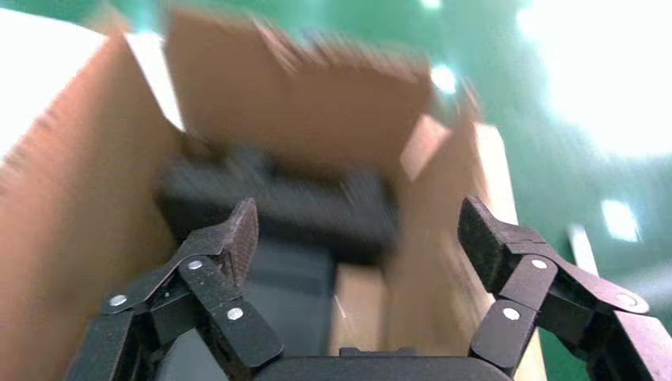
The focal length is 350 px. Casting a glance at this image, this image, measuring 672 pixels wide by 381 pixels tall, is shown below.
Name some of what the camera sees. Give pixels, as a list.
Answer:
- small box (357, 318)
- foam (278, 206)

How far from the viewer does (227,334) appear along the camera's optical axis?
0.253 feet

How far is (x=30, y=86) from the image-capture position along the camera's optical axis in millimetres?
432

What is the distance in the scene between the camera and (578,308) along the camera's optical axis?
95 millimetres

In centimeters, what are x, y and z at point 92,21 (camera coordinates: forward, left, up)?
(49.2, 35.4, 24.9)

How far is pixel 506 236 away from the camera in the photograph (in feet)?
0.392

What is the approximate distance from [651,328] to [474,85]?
0.523 m

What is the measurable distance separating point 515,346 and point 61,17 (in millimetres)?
661

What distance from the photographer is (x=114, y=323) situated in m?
0.082

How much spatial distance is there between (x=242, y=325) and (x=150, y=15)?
580mm

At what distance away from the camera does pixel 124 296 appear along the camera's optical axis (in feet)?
0.301

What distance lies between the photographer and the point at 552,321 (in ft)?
0.334

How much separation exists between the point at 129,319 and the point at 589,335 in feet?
0.399

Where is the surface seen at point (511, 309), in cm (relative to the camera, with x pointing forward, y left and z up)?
(8.5, -4.3, -2.8)

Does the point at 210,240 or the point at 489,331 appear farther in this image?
the point at 210,240

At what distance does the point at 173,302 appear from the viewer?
0.309 feet

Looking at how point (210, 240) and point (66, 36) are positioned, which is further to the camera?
point (66, 36)
